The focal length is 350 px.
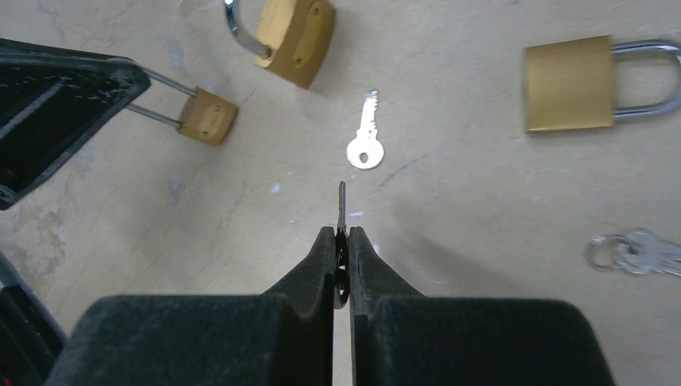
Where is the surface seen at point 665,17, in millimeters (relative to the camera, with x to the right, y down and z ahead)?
(127, -73, 139)

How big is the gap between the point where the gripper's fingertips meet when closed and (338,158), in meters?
0.060

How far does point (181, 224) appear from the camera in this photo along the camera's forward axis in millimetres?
245

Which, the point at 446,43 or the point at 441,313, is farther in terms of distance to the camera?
the point at 446,43

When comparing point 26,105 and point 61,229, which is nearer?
point 26,105

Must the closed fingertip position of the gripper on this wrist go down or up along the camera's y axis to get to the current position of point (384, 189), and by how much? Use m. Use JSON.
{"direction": "up", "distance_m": 0.020}

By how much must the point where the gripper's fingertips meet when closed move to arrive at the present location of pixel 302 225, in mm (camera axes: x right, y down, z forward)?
(-25, 1, 56)

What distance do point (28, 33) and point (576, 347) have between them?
1.491 ft

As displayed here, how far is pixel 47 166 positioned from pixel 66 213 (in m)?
0.180

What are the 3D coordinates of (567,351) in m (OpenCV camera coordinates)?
(0.020, 0.014, 0.031)

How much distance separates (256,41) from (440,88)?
0.297 ft

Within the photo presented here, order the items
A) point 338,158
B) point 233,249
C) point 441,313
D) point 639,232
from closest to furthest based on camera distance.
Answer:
point 441,313
point 639,232
point 338,158
point 233,249

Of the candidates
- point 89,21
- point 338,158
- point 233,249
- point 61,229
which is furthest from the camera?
point 61,229

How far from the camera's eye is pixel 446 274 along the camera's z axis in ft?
0.570

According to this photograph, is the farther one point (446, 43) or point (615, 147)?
point (446, 43)

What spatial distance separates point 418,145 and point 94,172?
0.266 meters

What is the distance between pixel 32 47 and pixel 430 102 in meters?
0.182

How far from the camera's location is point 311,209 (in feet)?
0.667

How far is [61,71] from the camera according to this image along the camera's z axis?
0.502 feet

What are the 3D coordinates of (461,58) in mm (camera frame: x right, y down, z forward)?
(56, -68, 169)

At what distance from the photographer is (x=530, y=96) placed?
14.6 centimetres

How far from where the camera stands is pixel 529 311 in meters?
0.034

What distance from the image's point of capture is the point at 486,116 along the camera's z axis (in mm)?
165

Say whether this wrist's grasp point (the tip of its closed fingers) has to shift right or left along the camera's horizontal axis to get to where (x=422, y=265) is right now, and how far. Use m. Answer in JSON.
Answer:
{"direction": "right", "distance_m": 0.040}

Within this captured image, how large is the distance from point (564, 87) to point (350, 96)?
0.101 m

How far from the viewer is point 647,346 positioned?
0.142m

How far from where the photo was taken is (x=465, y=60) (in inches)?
6.64
